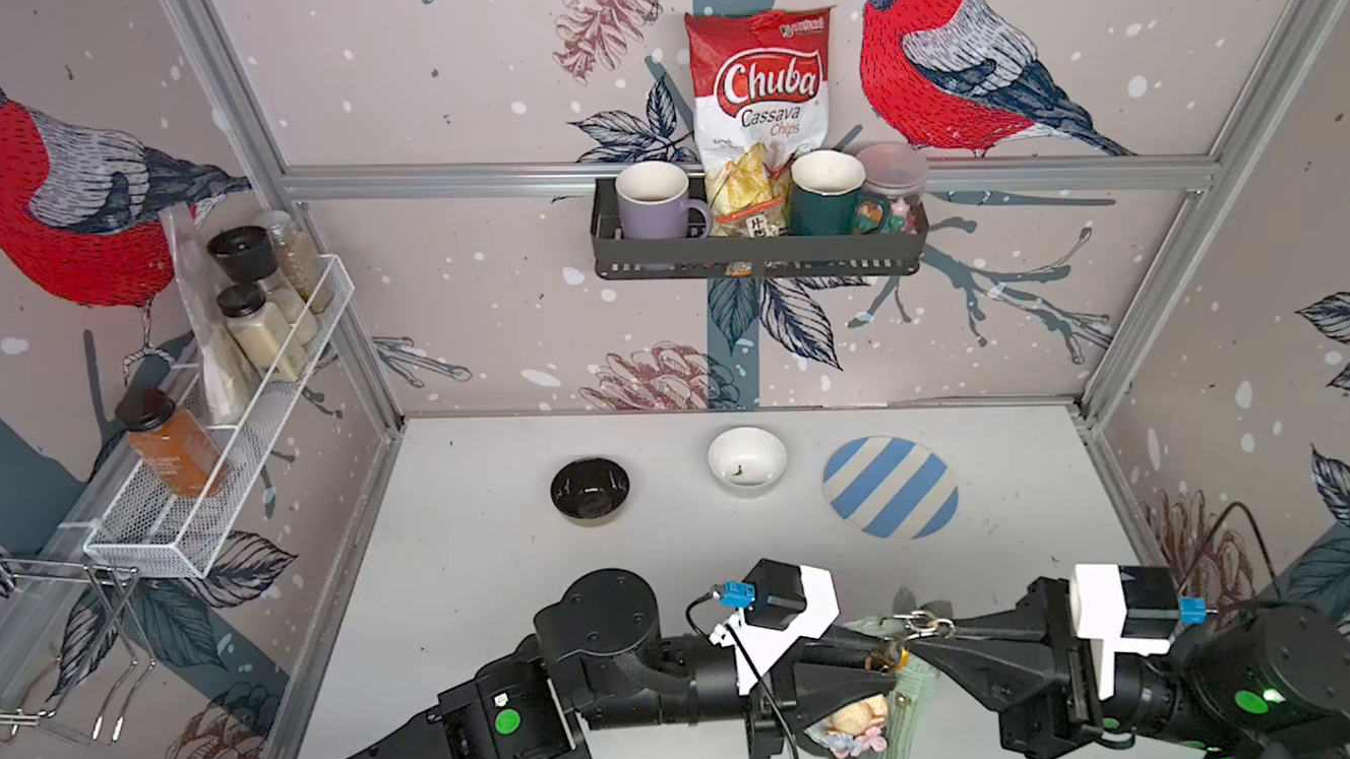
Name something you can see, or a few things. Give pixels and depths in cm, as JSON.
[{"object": "beige spice jar", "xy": [258, 330], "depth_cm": 77.0}, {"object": "green mug", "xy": [826, 197], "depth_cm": 80.8}, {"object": "black lid spice jar", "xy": [246, 256], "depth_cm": 78.4}, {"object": "purple mug", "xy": [654, 203], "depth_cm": 82.1}, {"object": "pink lidded candy jar", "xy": [896, 169], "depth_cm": 86.2}, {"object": "clear plastic bag", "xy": [229, 389], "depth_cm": 71.7}]
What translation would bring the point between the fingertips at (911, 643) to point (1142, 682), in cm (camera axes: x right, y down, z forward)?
13.5, 1.9, -1.9
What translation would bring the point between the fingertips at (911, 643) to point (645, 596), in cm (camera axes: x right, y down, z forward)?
-16.5, -3.6, -3.9
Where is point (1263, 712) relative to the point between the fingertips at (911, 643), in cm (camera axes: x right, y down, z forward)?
17.3, 2.2, -6.6
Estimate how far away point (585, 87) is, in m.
0.893
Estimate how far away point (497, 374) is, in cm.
122.5
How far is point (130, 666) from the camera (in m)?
0.661
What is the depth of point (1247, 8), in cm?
82.1
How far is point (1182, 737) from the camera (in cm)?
45.7
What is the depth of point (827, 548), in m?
1.075
